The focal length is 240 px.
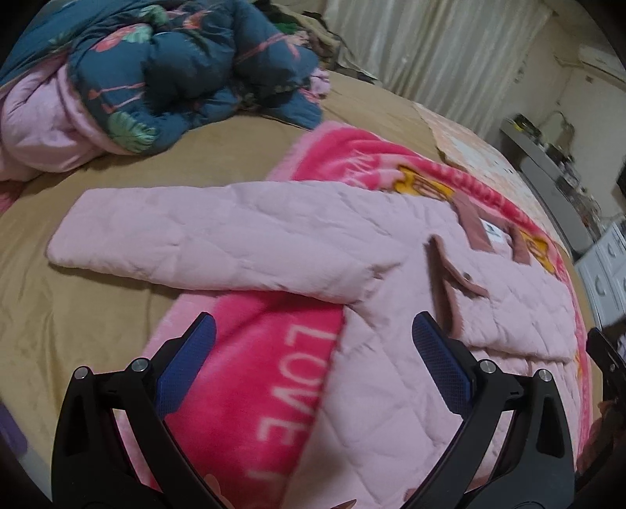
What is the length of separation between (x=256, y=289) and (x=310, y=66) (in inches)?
28.27

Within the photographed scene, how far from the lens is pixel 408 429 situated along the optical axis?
15.3cm

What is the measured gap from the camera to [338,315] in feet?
0.823

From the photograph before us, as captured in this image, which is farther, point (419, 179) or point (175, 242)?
point (419, 179)

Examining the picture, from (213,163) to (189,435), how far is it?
412 millimetres

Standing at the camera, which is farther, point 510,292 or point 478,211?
point 478,211

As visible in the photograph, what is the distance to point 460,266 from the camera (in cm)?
26.4

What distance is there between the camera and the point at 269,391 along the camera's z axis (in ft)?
0.595

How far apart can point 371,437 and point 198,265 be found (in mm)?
219

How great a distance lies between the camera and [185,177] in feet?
1.174

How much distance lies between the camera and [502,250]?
37.9 cm

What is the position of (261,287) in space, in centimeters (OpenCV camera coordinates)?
(-4.7, 3.5, 21.4)

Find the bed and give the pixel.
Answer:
(98, 313)

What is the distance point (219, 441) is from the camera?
138 mm

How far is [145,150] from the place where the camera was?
35.6 cm

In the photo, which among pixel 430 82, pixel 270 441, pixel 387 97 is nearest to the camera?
pixel 270 441

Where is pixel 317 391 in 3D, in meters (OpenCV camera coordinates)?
(0.004, 0.129, 0.192)

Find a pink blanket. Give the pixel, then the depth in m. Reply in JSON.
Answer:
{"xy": [274, 372], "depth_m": 0.194}

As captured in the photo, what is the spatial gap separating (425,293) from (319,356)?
0.142 m
